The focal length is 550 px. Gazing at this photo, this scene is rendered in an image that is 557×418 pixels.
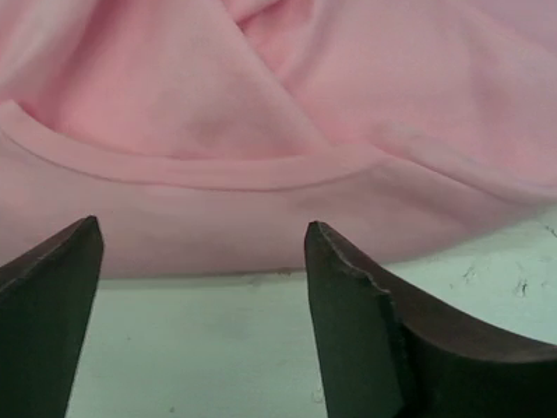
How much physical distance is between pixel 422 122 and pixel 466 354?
0.651 ft

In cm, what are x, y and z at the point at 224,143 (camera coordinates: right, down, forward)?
(-2.7, -3.2, 26.5)

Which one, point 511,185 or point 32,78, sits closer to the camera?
point 511,185

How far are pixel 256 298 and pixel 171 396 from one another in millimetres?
59

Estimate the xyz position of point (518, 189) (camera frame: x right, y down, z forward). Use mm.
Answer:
(101, -9, 242)

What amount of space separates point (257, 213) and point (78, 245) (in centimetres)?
12.8

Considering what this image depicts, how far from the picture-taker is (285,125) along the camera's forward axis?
0.856ft

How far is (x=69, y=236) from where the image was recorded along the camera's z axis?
126 mm

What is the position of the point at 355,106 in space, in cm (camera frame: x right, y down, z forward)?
(3.6, -4.8, 25.9)

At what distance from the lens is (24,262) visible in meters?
0.108

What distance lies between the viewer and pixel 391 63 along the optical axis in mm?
260

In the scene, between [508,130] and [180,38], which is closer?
[508,130]

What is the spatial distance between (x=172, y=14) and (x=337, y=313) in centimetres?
21.4

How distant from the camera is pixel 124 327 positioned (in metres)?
0.258

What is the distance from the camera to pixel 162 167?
0.250 metres

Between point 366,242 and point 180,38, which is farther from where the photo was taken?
point 180,38

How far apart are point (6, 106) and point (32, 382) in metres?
0.198

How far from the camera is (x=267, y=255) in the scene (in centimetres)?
25.1

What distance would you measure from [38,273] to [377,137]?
181 mm

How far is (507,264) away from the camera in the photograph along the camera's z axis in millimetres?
240

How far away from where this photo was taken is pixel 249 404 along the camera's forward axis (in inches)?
9.65
